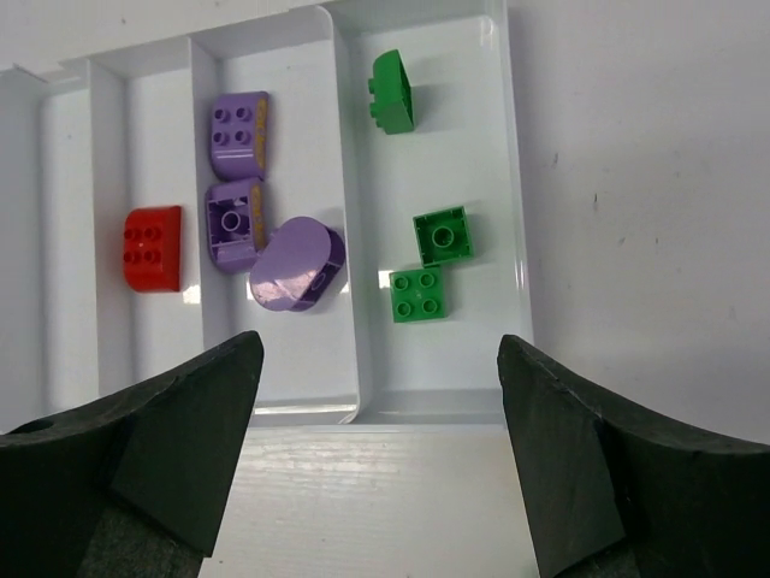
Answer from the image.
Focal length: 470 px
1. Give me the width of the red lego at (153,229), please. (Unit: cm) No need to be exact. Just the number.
4
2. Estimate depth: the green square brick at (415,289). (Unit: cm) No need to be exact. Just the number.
29
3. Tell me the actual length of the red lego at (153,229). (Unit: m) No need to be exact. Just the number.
0.06
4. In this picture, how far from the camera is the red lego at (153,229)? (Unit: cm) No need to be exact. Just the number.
32
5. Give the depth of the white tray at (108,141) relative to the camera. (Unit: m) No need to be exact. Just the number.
0.34
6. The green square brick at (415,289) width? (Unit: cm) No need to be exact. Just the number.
3
